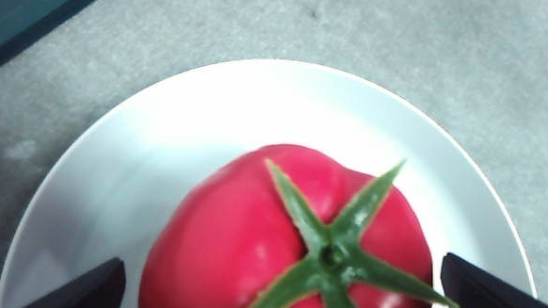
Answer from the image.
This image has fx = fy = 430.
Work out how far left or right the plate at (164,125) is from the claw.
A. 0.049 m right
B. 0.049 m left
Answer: B
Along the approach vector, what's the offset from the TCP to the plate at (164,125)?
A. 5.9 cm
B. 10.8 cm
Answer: A
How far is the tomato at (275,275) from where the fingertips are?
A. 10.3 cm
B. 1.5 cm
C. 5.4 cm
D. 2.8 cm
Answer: D
